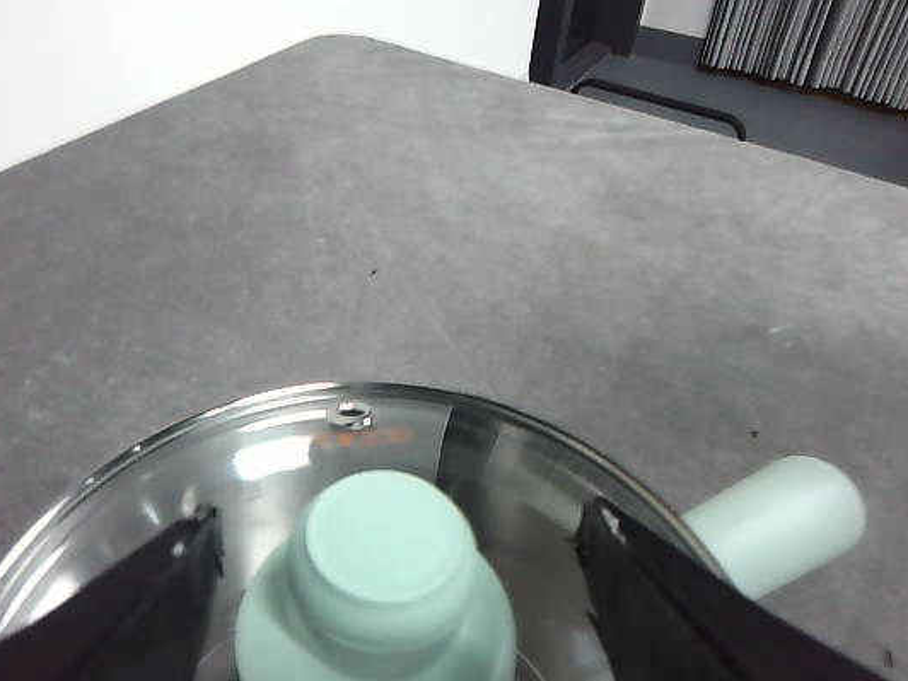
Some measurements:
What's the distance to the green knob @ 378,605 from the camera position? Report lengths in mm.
Around 116 mm

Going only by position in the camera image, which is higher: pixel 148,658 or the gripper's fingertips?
The gripper's fingertips

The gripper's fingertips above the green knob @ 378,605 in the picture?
Yes

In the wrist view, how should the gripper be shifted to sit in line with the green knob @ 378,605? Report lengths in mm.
Left by 5 mm / down by 7 mm

